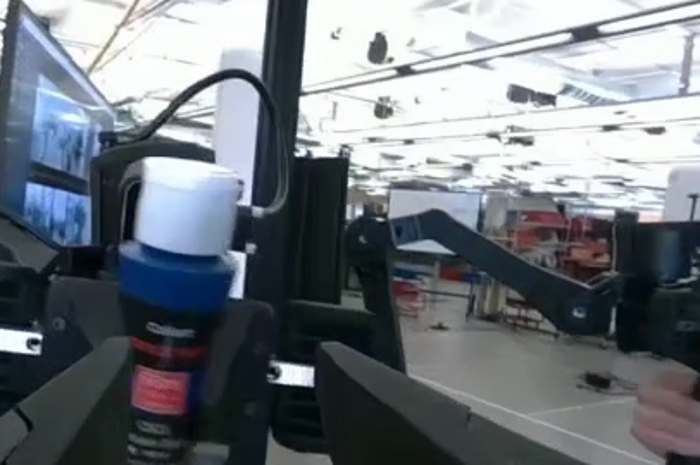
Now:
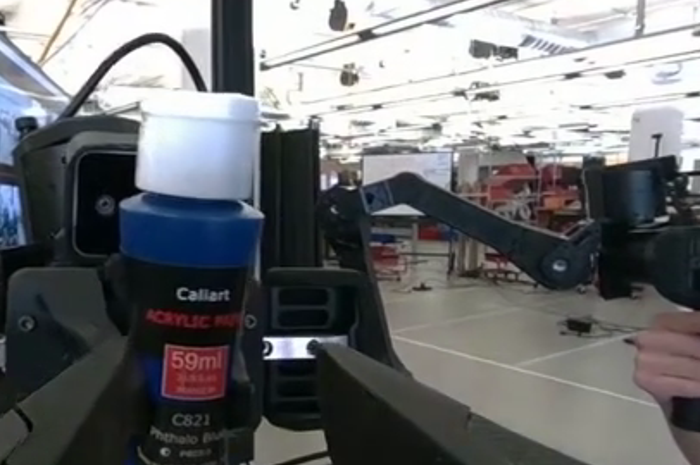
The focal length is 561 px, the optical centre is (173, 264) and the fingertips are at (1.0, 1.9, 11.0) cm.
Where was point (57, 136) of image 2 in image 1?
[132, 150]
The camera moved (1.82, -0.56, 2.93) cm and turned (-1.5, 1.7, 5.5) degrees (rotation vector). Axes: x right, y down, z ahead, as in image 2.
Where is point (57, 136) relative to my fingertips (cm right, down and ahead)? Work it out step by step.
Match in image 1: (132, 150)
Lens distortion: small
With the camera's turn undone = (132, 150) rotated by (1.5, -1.7, -5.5) degrees = (103, 140)
Shift in x = 103 - 57 = 46 px
Pixels from centre = 103 - 173 = -70 px
Depth = (focal length * move right - pixels from centre * move ahead) / shift = (561 * 1.82 - (-70) * 2.93) / 46 = (1021.02 - (-205.1)) / 46 = 1226.12 / 46 = 26.7 cm
Right of the camera = (x - centre x) * depth / focal length = (57 - 173) * 26.7 / 561 = -5.5 cm
Down from the camera = (y - centre y) * depth / focal length = (136 - 264) * 26.7 / 561 = -6.1 cm
Offset = (right, down, depth) - fingertips = (-5.5, -6.1, 26.7) - (1.0, 1.9, 11.0) = (-6.5, -8.0, 15.7) cm
Would the fingertips close on that exact spot? no
